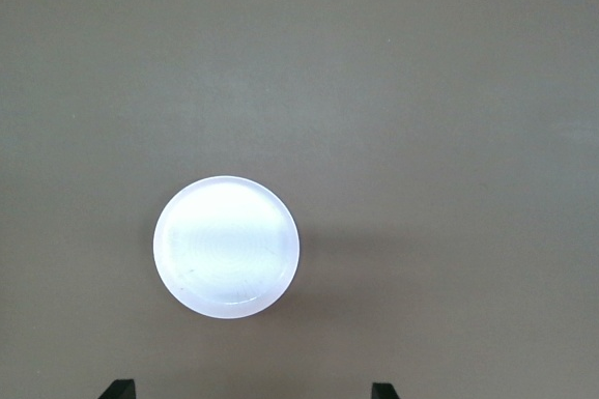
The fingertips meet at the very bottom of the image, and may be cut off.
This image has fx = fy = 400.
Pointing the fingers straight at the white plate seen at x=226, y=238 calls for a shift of 2.4 inches left and 1.1 inches up.
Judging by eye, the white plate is 20.6 inches from the camera.
